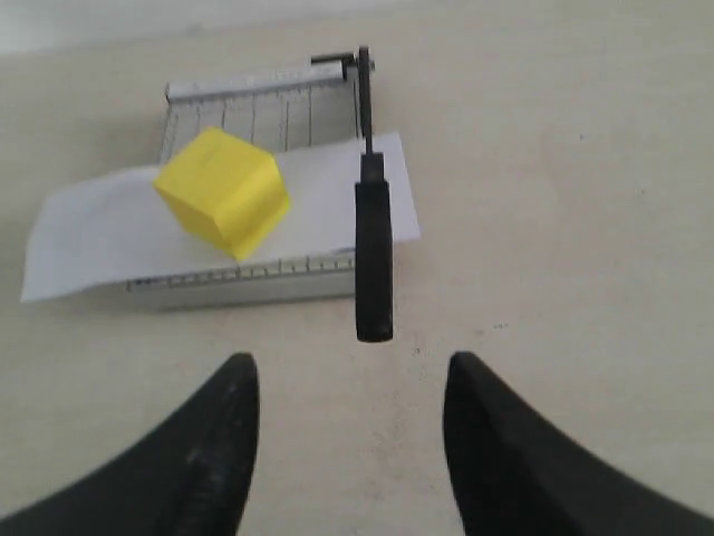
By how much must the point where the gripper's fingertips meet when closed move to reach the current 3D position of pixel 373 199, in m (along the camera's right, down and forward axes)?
(0.010, -0.057, 0.180)

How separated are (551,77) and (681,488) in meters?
0.350

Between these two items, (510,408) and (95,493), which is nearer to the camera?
(95,493)

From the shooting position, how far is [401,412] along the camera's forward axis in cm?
36.0

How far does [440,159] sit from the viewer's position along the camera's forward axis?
473mm

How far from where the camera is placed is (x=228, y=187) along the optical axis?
14.04 inches

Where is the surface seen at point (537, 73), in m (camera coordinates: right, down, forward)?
(0.169, -0.159, 0.514)

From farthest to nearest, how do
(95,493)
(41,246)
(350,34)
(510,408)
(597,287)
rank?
(350,34)
(41,246)
(597,287)
(510,408)
(95,493)

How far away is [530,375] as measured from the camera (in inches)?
14.24

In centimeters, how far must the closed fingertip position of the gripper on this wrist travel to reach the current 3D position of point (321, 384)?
26.6

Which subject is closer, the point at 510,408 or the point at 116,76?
the point at 510,408

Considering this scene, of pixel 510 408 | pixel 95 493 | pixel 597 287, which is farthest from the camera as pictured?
pixel 597 287

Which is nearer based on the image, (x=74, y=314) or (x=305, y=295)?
(x=305, y=295)

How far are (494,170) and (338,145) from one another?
0.131 m

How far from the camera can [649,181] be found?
1.409 ft

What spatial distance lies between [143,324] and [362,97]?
9.97 inches

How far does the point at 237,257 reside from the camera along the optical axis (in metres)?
0.390

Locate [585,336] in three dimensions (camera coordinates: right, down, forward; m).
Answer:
(0.153, 0.061, 0.370)

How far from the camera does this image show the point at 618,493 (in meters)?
0.069

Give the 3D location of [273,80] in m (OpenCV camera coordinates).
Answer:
(-0.073, -0.147, 0.495)

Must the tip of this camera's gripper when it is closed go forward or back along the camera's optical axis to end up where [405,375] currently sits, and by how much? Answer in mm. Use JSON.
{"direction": "forward", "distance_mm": 253}

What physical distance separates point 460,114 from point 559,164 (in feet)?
0.332

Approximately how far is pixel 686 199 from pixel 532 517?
41.8cm

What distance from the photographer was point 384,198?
0.991ft

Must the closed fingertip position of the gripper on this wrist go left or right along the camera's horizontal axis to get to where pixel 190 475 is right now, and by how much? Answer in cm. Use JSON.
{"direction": "left", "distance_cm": 2.1}

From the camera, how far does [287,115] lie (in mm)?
477

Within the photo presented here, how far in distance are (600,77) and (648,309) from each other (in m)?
0.232
